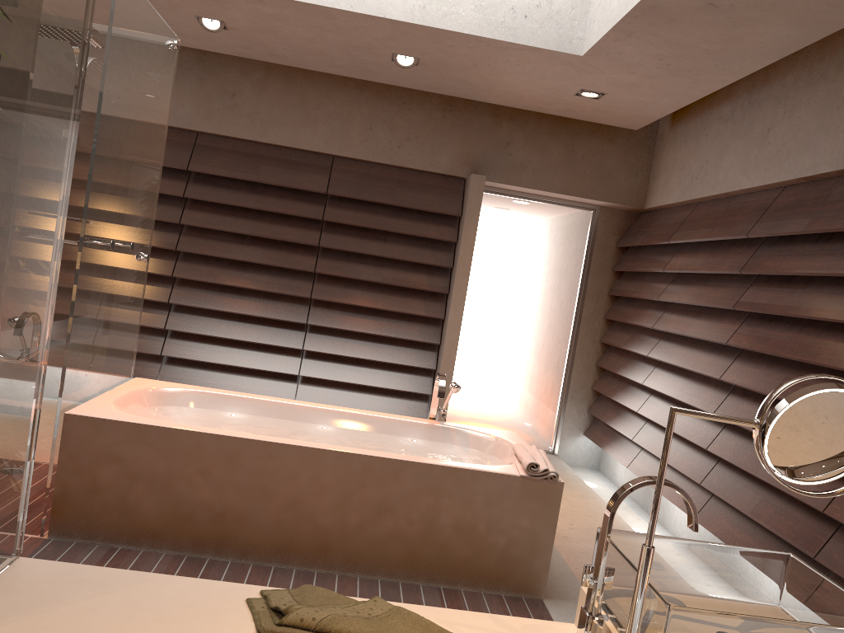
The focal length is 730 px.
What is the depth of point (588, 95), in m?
4.450
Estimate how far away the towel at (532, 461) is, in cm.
316.0
